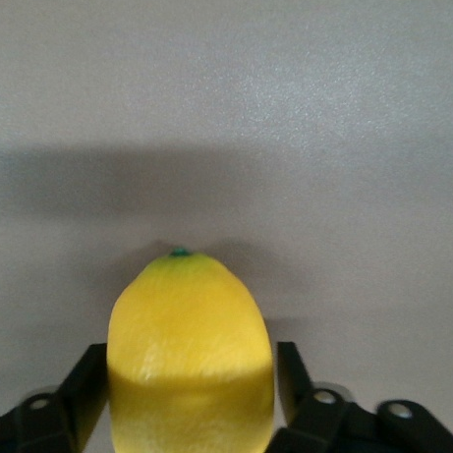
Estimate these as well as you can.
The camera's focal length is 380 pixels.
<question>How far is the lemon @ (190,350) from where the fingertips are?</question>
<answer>0.049 metres</answer>
